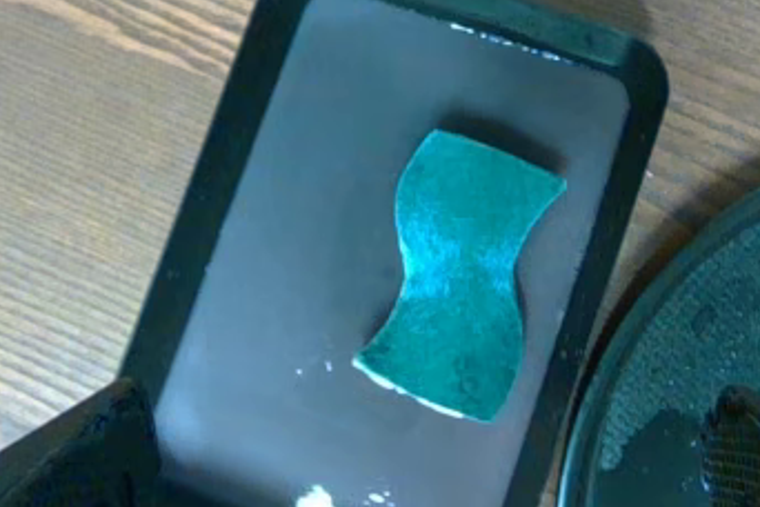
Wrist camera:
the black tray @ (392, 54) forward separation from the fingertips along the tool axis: 0.278 meters
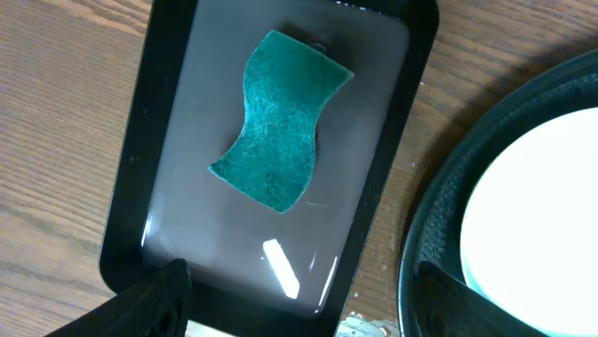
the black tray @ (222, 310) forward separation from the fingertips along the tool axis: 0.099 meters
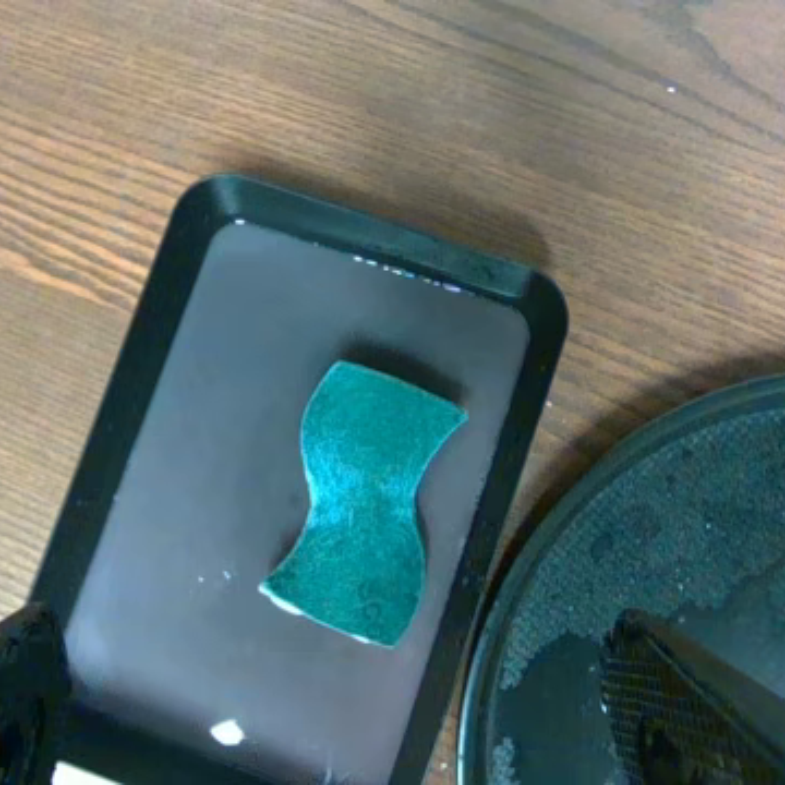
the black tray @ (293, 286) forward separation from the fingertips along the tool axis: 0.278 meters
